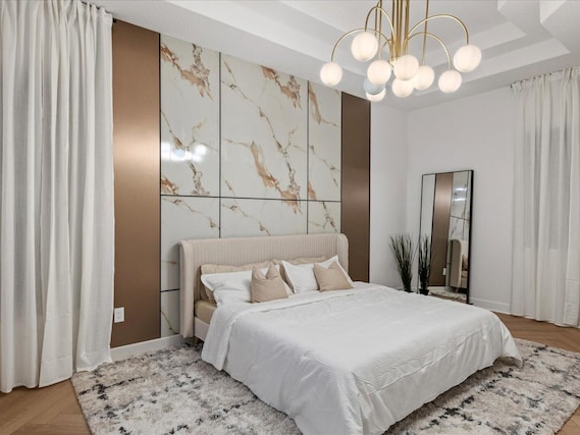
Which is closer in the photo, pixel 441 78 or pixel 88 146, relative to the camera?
pixel 441 78

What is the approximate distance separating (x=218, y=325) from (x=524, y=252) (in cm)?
362

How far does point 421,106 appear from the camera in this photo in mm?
5243

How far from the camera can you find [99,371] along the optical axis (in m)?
2.74

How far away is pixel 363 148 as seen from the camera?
4902 mm

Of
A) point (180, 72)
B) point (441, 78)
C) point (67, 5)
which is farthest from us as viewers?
point (180, 72)

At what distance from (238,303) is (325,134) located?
8.11ft

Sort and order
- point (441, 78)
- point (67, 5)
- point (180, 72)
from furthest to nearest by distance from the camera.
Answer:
point (180, 72) > point (67, 5) > point (441, 78)

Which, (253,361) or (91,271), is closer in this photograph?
(253,361)

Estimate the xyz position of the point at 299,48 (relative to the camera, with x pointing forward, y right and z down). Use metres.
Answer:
(3.57, 0.09, -1.69)

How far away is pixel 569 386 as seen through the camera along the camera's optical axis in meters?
2.46

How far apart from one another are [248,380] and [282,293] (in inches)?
34.3

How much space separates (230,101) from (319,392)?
286cm

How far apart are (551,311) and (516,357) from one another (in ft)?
5.56

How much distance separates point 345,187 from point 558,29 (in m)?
2.61

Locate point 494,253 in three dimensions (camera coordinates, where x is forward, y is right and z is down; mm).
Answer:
(4519, 2624, 456)

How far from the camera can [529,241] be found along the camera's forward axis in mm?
4112

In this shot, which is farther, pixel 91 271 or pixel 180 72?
pixel 180 72

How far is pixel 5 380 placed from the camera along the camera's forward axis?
95.1 inches

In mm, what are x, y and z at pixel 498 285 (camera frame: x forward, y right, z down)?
(4475, 2651, 866)

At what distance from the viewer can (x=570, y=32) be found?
9.84 ft

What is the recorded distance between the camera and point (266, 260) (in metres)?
3.79

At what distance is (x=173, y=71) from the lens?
330cm
